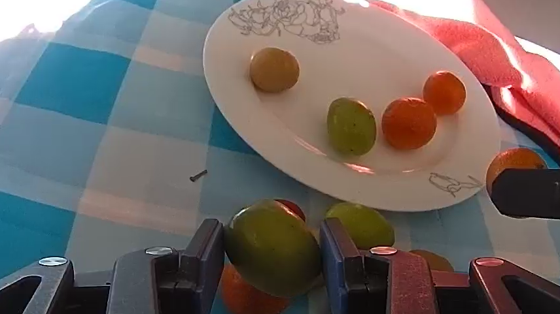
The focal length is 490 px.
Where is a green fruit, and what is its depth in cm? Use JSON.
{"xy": [273, 249], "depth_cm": 13.9}
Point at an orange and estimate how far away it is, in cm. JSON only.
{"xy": [411, 123], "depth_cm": 28.4}
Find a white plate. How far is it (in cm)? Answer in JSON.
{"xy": [367, 55], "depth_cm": 36.0}
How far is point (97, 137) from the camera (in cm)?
24.8
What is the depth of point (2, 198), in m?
0.208
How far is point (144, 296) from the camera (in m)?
0.083
